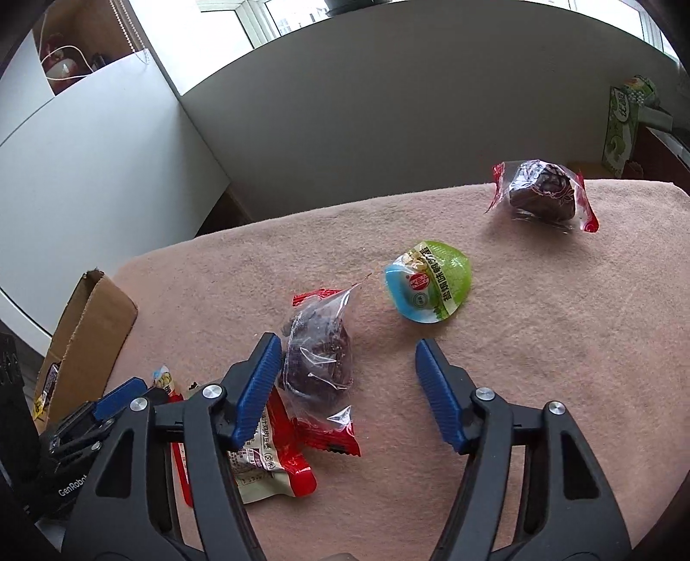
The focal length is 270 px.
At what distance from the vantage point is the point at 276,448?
0.100 metres

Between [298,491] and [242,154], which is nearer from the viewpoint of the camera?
[298,491]

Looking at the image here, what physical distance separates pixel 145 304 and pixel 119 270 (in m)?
0.208

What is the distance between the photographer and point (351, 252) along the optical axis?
177 millimetres

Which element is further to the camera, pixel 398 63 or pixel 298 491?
pixel 398 63

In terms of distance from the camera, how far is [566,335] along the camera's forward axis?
0.313 feet

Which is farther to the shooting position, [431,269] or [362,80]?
[362,80]

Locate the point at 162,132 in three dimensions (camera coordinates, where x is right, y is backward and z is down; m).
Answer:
(-0.451, -0.467, -0.341)

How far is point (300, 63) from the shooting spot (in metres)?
0.434

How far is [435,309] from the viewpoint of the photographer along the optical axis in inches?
4.87

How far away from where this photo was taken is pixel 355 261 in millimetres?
172

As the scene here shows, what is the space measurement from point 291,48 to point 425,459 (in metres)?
0.656

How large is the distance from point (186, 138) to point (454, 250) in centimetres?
71.9

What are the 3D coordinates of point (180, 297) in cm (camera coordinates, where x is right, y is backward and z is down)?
(-15.7, -21.6, 2.5)

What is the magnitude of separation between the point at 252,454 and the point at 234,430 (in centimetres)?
5.0

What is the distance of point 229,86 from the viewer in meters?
0.478

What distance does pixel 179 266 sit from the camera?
0.252m
